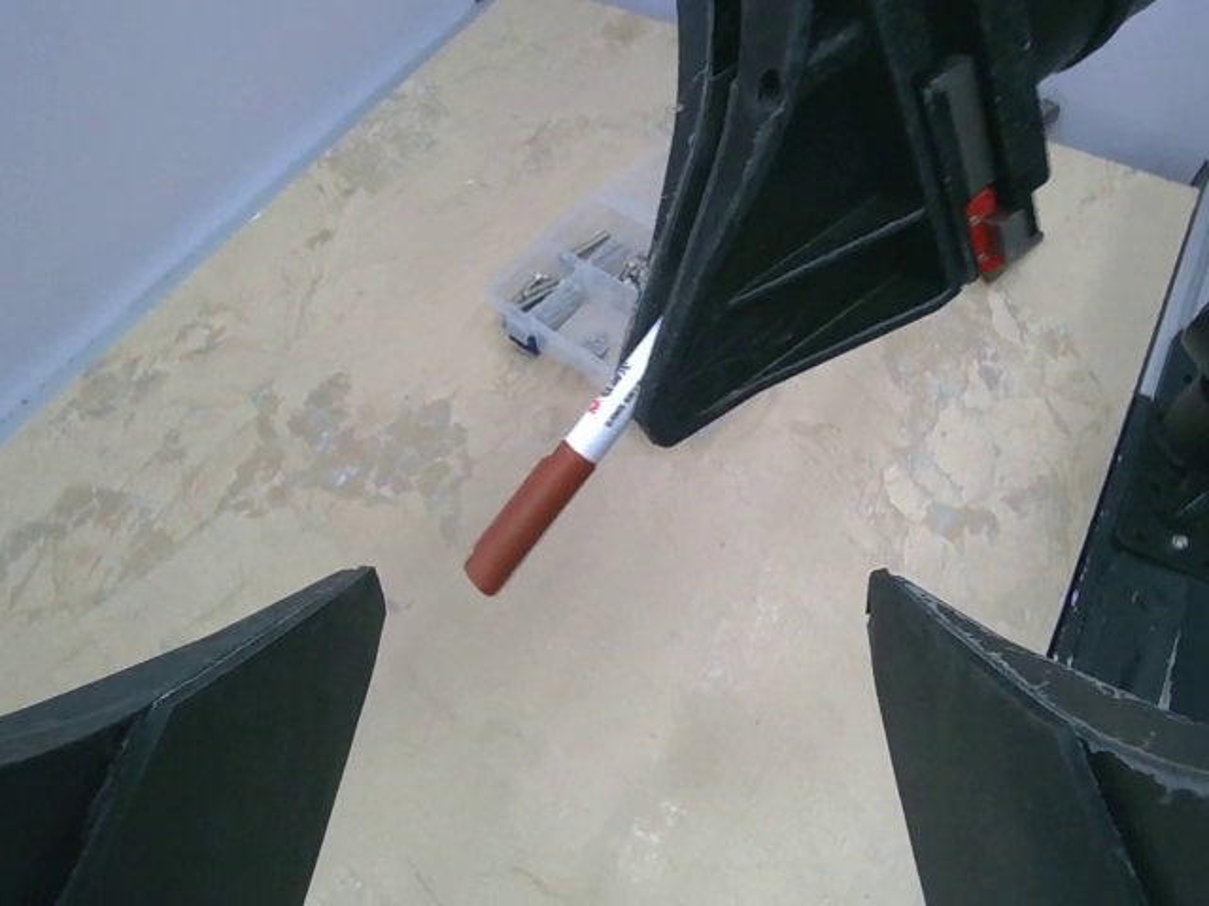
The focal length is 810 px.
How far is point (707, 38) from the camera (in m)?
0.177
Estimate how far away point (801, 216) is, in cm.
17.8
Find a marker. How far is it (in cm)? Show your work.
Position in the image: (563, 470)
Endpoints: (475, 582), (647, 364)
Apparent size = sqrt((647 - 475)^2 + (582 - 364)^2) = 278 px
True size ≈ 6.7 cm
Depth = focal length * true size / apparent size = 810 * 6.7 / 278 = 19.5 cm
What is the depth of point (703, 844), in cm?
44.1
